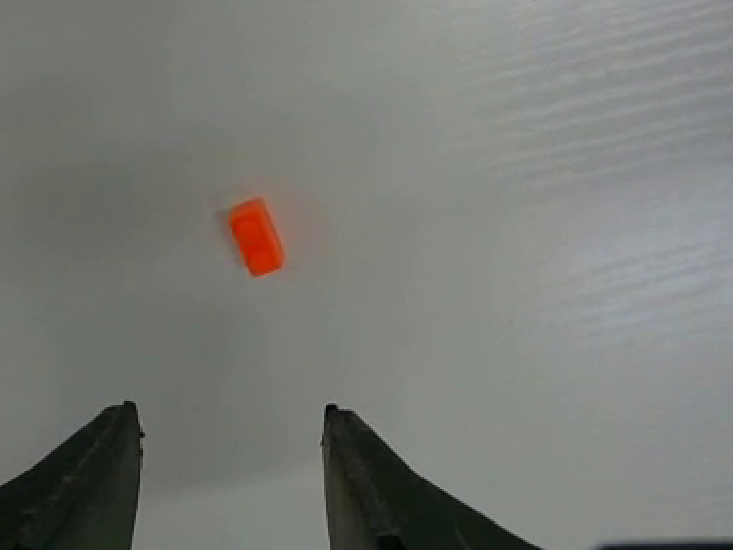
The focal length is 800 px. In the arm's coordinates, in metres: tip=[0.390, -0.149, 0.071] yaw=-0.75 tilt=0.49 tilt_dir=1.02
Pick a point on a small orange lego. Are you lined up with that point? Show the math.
Small orange lego: at (249, 221)
Going straight down, the gripper lands at: (262, 306)
Gap right in the image ≈ -0.002 m
Gap up in the image ≈ 0.024 m
Image right, in the arm's axes = (cos(yaw), sin(yaw)) = (cos(-0.75), sin(-0.75)) = (0.732, -0.682)
Image up, in the arm's axes = (-sin(yaw), cos(yaw)) = (0.682, 0.732)
Move = gap right × image right + gap up × image up = -0.002 × (0.732, -0.682) + 0.024 × (0.682, 0.732) = (0.015, 0.019) m
New position = tip + move = (0.390, -0.149) + (0.015, 0.019) = (0.405, -0.130) m
Distance to move = √(0.015² + 0.019²) = 0.024 m
Lined up (within 0.02 m)? 0.024 ≥ 0.02, so no
